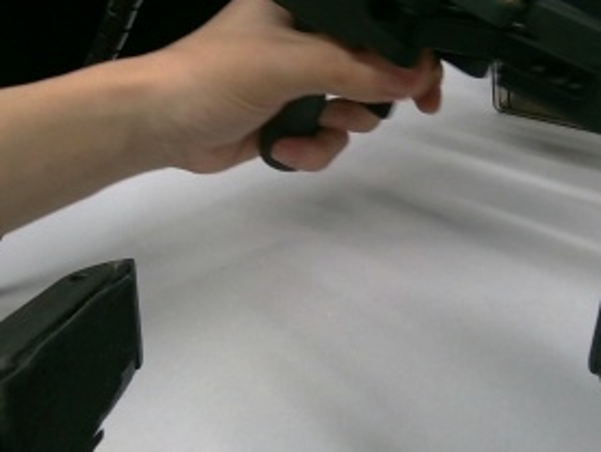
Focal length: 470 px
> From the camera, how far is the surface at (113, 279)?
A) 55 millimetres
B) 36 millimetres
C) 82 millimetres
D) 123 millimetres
C) 82 millimetres
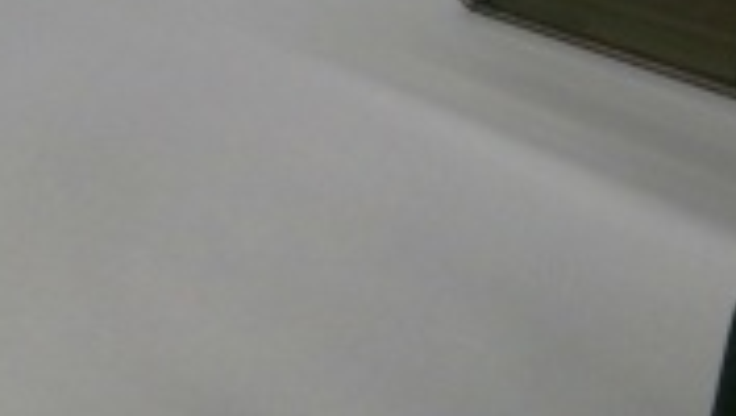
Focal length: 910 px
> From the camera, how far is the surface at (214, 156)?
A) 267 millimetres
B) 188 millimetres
A) 267 millimetres
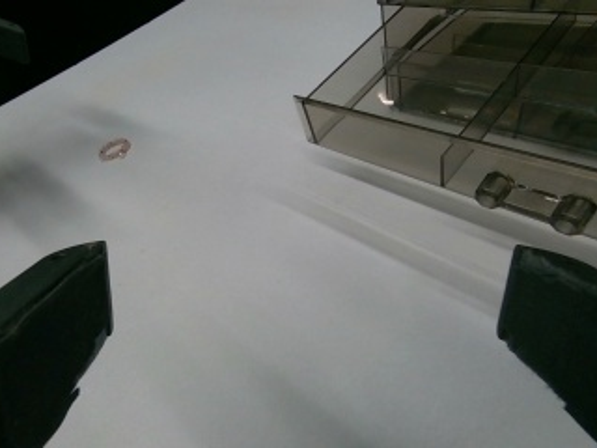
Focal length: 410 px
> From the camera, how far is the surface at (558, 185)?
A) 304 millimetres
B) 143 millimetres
B) 143 millimetres
